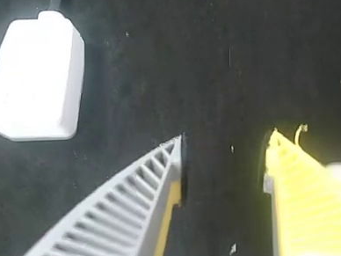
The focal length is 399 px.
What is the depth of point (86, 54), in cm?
17.8
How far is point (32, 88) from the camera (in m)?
0.151
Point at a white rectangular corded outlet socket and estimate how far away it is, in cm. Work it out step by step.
Position in the image: (37, 76)
Endpoints: (28, 140), (46, 10)
Size in pixels = sqrt((46 - 28)^2 + (140 - 10)^2) = 131 px
True size ≈ 5.3 cm
Depth = focal length * true size / size in pixels = 399 * 5.3 / 131 = 16.1 cm
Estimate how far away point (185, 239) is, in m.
0.153
